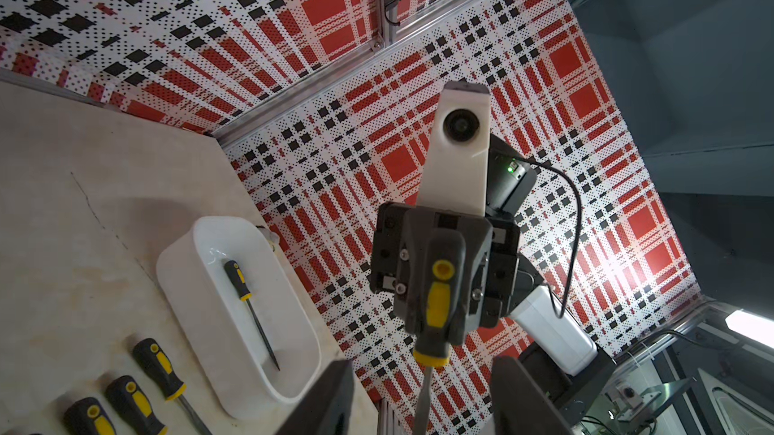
Horizontal and vertical move so the jaws point at the handle @ (86,419)?
(A) 25 centimetres to the left, then 14 centimetres down (B) 25 centimetres to the left, then 14 centimetres up (C) 25 centimetres to the right, then 14 centimetres up (D) 25 centimetres to the right, then 14 centimetres down
(A)
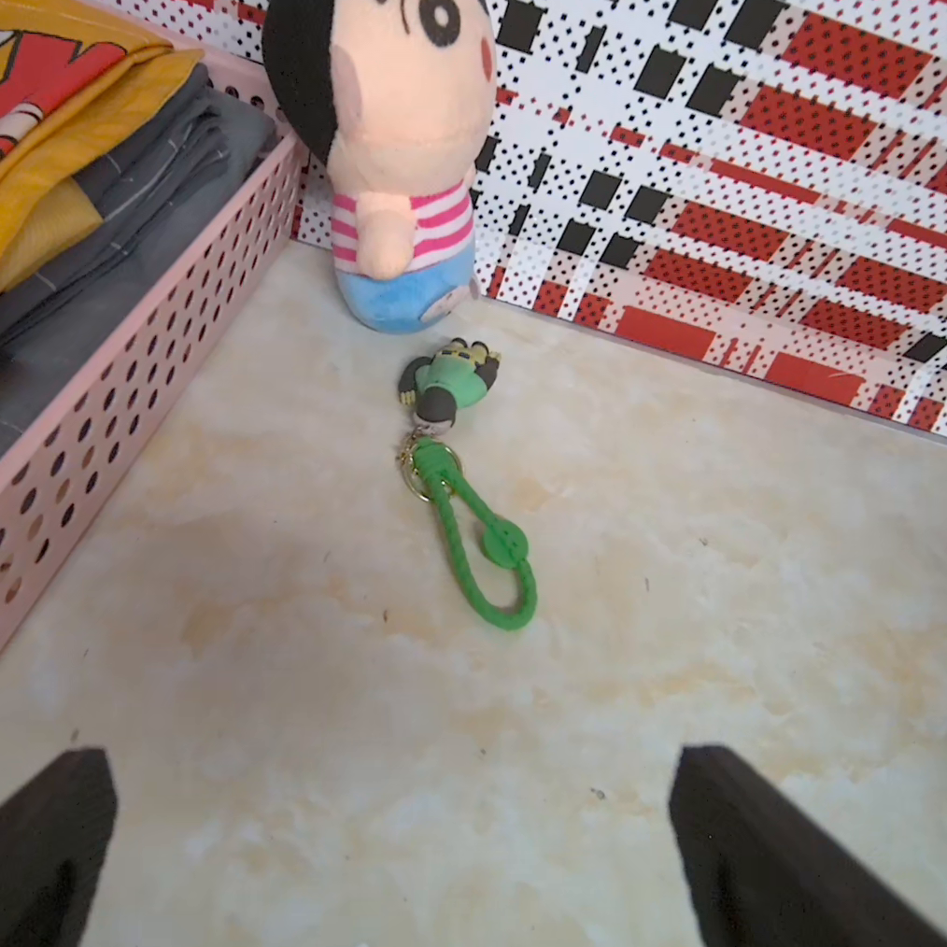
Horizontal and vertical move so the jaws point at the plush doll @ (377,31)?
(A) 1 centimetre to the left, then 10 centimetres down (B) 1 centimetre to the left, then 10 centimetres up
(B)
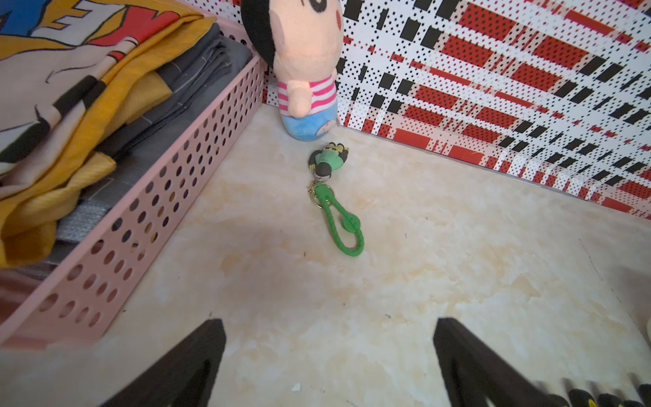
Horizontal and vertical move so the jaws point at the plush doll @ (295,30)?
(A) 3 centimetres to the left, then 12 centimetres down (B) 3 centimetres to the left, then 12 centimetres up (C) 3 centimetres to the right, then 12 centimetres up (D) 3 centimetres to the right, then 12 centimetres down
(B)
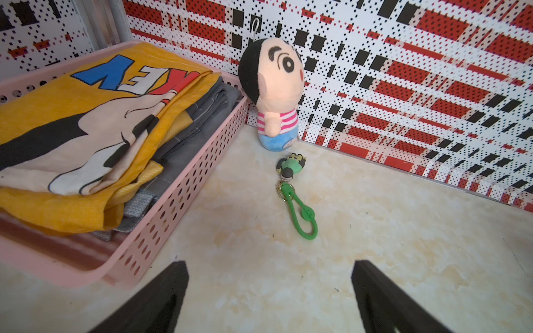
Horizontal and vertical move so the jaws point at the plush doll @ (271,67)?
(A) 0 centimetres to the right, then 8 centimetres down (B) 0 centimetres to the right, then 8 centimetres up
(B)
